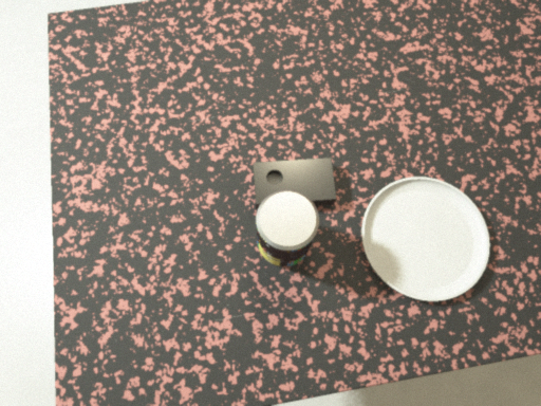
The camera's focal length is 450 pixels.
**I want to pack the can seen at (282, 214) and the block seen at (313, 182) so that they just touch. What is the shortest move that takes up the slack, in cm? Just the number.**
1.1

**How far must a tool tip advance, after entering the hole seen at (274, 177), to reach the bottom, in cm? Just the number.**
1.4

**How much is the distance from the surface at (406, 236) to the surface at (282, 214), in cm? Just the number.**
20.7

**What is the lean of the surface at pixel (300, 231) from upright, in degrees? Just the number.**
90

